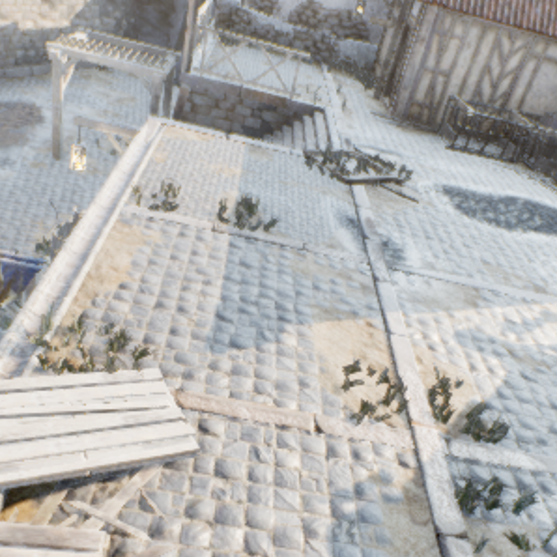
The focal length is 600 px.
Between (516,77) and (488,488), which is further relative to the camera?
(516,77)

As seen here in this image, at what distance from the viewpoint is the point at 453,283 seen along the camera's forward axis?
9.69 m

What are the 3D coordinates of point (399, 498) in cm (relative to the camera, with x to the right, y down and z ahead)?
(112, 205, 527)

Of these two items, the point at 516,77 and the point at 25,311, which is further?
the point at 516,77

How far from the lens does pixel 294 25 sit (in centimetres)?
2371

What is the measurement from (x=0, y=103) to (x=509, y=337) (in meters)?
19.8

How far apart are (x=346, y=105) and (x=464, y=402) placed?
1345 centimetres

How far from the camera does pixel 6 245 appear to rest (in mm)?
13957

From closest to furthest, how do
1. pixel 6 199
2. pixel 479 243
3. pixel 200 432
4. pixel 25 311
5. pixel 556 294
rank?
pixel 200 432, pixel 25 311, pixel 556 294, pixel 479 243, pixel 6 199

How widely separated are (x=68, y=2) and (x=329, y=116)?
50.0 feet

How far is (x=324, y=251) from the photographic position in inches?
377

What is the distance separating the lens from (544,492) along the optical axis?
5799mm

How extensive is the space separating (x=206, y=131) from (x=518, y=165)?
906cm

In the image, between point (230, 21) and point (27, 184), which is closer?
point (27, 184)

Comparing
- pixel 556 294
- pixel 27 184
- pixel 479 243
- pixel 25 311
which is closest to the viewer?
pixel 25 311

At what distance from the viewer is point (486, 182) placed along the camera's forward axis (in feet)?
49.9

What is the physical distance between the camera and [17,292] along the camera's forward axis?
7.87 m

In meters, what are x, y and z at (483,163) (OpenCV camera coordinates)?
(5.40, -2.85, 16.69)

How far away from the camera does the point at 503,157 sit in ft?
56.4

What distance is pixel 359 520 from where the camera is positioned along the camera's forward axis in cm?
493

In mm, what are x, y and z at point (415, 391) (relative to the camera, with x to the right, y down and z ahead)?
(1572, 1329, 6734)

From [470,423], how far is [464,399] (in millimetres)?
687

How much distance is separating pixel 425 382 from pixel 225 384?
2477 mm
